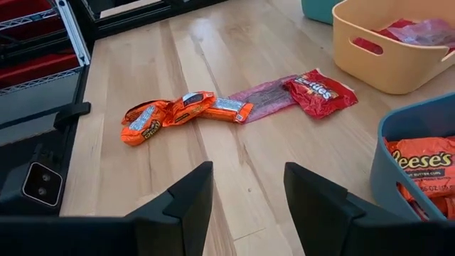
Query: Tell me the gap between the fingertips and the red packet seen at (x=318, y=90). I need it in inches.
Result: The fingertips are 9.3 inches from the red packet seen at (x=318, y=90).
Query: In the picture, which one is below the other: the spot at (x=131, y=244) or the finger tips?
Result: The spot at (x=131, y=244) appears below the finger tips in the picture.
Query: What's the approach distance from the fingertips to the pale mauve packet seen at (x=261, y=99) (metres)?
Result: Estimated 0.225 metres.
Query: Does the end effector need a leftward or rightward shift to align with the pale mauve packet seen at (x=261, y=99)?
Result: I'd say right.
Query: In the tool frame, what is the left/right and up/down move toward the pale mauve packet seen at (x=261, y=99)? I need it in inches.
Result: Aligning the claw with the pale mauve packet seen at (x=261, y=99) in the end effector's frame takes 1.4 inches right and 0.8 inches down.
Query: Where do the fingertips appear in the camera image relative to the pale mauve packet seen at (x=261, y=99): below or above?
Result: The fingertips appear below the pale mauve packet seen at (x=261, y=99) in the camera image.
